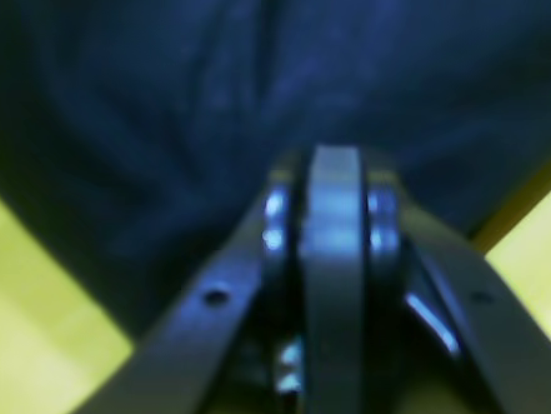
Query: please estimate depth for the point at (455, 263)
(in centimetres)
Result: 8.9
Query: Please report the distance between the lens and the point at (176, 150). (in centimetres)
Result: 25.9
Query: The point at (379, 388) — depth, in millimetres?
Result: 97
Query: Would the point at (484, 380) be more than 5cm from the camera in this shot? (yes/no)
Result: yes
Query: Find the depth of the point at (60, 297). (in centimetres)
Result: 26.0
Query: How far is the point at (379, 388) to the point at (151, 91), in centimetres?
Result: 19.4
